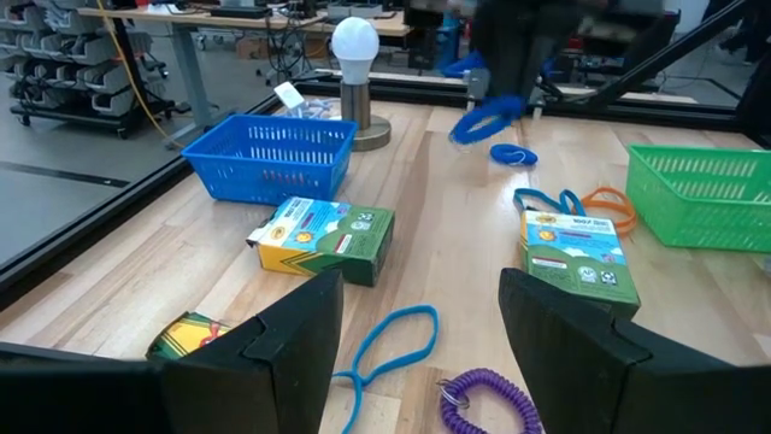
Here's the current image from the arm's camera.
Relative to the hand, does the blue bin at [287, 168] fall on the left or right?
Left

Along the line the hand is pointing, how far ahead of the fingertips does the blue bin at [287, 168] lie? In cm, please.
25.5 centimetres

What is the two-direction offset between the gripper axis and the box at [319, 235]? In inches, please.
Left by 2.6 inches; down by 2.5 inches

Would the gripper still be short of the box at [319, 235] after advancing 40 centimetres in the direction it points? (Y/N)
N

